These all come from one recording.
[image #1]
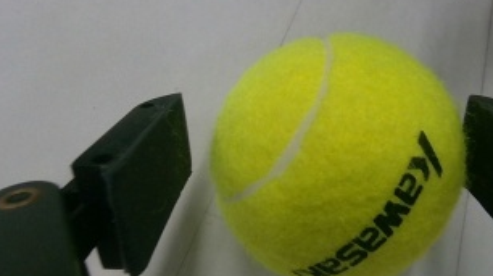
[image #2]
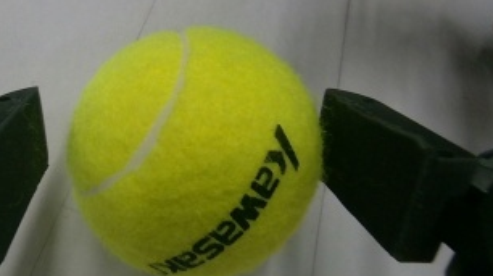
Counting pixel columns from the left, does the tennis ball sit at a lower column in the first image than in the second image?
no
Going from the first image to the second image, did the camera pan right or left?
right
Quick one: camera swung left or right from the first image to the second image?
right
